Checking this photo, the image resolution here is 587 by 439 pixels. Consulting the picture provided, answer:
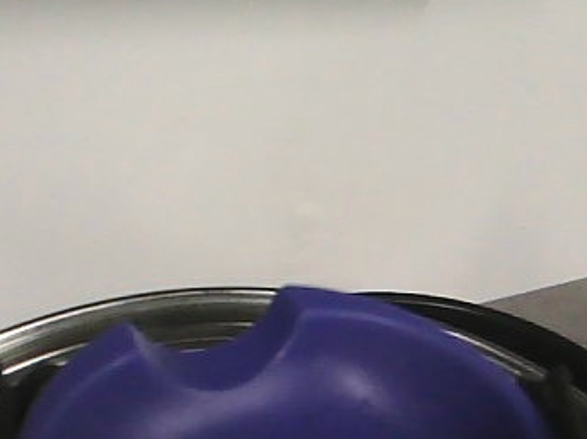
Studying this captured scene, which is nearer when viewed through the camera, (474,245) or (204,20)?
(204,20)

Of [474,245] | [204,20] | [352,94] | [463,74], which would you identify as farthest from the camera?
[474,245]

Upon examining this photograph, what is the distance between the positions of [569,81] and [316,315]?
585 millimetres

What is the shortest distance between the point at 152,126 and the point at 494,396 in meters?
0.423

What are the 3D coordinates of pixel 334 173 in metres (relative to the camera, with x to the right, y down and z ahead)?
(0.026, -0.030, 0.571)

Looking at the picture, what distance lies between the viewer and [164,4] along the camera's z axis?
18.75 inches

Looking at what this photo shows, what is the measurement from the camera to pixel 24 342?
0.193 metres

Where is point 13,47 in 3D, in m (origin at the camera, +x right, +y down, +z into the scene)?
(-0.142, -0.087, 0.448)

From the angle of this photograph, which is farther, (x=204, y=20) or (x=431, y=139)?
(x=431, y=139)

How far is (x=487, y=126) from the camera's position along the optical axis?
0.618 m

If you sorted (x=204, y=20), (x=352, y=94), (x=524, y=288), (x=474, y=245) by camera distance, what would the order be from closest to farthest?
(x=204, y=20)
(x=352, y=94)
(x=474, y=245)
(x=524, y=288)

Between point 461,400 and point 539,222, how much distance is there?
0.609 metres

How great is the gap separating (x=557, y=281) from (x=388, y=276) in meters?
0.170

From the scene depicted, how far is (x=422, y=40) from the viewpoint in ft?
1.855

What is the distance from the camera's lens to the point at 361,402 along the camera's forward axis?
0.096 metres

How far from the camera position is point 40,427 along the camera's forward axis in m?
0.088

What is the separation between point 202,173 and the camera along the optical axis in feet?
1.725

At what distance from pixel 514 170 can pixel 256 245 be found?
0.685ft

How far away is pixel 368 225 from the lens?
0.601 metres

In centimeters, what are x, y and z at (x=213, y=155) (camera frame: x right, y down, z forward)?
(-4.8, -3.8, 52.6)

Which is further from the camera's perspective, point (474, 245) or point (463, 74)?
point (474, 245)

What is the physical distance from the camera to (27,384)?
0.342 ft

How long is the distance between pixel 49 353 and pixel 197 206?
340mm
